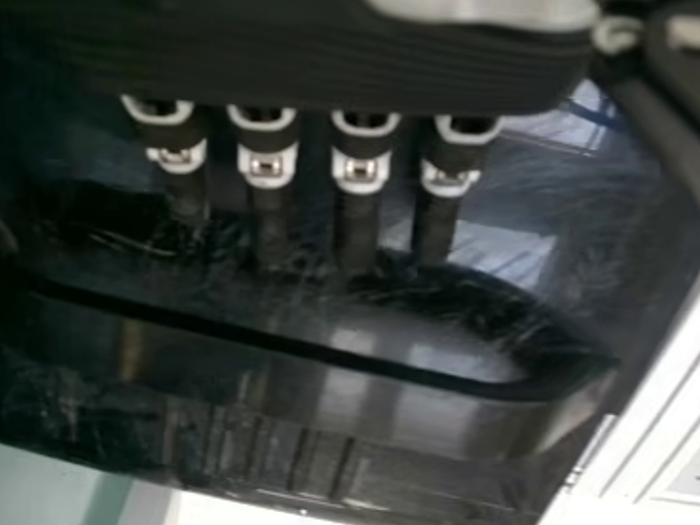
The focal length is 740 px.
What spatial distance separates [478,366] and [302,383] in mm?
54

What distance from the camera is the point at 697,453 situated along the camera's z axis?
2.317 feet

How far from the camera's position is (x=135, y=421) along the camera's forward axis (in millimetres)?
262

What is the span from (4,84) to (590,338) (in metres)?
0.182

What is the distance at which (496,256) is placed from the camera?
0.663 ft

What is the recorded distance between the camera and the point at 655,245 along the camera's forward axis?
196mm

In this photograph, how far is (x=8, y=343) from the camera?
0.774 feet

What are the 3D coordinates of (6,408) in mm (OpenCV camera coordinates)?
(-132, 57, 264)

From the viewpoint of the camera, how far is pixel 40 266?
0.215 metres

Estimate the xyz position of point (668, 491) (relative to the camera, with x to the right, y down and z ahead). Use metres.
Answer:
(0.350, 0.250, 0.745)

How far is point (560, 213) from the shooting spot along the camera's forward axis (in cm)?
19.2

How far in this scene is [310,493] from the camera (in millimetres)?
274

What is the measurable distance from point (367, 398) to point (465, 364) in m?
0.032

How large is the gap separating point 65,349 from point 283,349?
71 mm

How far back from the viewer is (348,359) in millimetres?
223

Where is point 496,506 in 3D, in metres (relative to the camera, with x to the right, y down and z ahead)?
(0.056, 0.093, 0.271)

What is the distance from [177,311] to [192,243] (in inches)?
1.00
